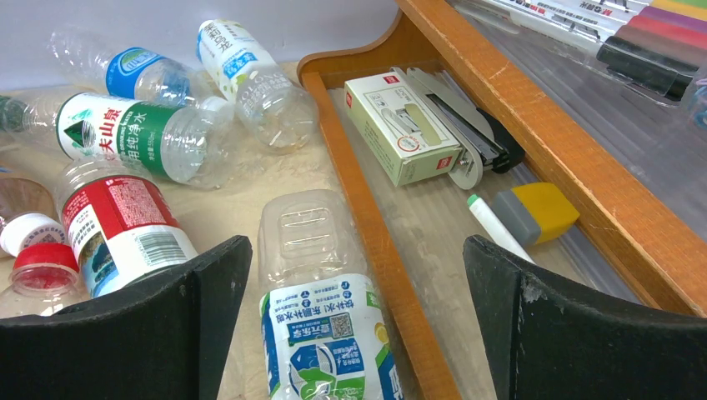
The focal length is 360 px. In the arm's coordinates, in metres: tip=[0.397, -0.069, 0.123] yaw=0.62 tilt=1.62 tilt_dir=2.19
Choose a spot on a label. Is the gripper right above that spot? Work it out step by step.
Label: at (325, 333)
Going straight down, the gripper lands at: (356, 299)
Error right in the picture ≈ -0.016 m
Error up in the picture ≈ -0.018 m
Picture right, in the arm's axes = (cos(yaw), sin(yaw)) = (cos(0.62), sin(0.62)) = (0.814, 0.581)
Picture up, in the arm's axes = (-sin(yaw), cos(yaw)) = (-0.581, 0.814)
Move = error right × picture right + error up × picture up = -0.016 × (0.814, 0.581) + (-0.018) × (-0.581, 0.814) = (-0.003, -0.024) m
New position = tip + move = (0.397, -0.069) + (-0.003, -0.024) = (0.394, -0.093) m
Distance to move = √((-0.003)² + (-0.024)²) = 0.024 m
Lined up (within 0.02 m)? 0.024 ≥ 0.02, so no
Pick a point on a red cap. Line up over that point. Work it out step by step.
Red cap: at (52, 253)
Going straight down, the gripper lands at: (356, 299)
Error right in the picture ≈ -0.193 m
Error up in the picture ≈ 0.039 m
Picture right, in the arm's axes = (cos(yaw), sin(yaw)) = (cos(0.62), sin(0.62)) = (0.814, 0.581)
Picture up, in the arm's axes = (-sin(yaw), cos(yaw)) = (-0.581, 0.814)
Move = error right × picture right + error up × picture up = -0.193 × (0.814, 0.581) + 0.039 × (-0.581, 0.814) = (-0.180, -0.080) m
New position = tip + move = (0.397, -0.069) + (-0.180, -0.080) = (0.217, -0.149) m
Distance to move = √((-0.180)² + (-0.080)²) = 0.197 m
Already lined up (within 0.02 m)? 0.197 ≥ 0.02, so no
